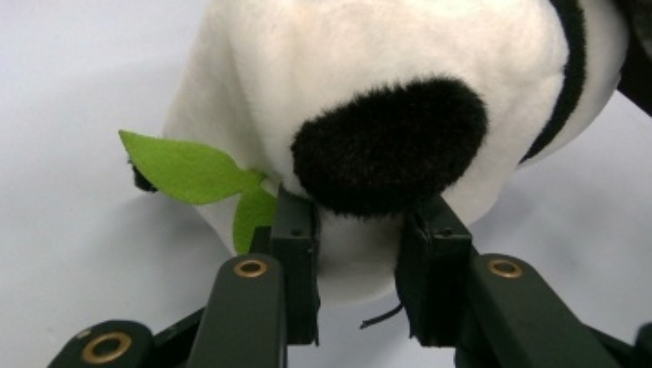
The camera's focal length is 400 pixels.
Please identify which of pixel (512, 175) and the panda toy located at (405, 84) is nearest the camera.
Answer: panda toy located at (405, 84)
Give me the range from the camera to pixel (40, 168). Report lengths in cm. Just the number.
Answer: 16.3
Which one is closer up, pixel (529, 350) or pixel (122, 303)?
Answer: pixel (529, 350)
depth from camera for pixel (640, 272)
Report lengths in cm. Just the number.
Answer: 27.0
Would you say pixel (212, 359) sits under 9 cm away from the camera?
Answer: yes
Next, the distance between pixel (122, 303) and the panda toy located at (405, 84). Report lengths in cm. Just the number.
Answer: 12.8
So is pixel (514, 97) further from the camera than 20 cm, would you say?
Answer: no
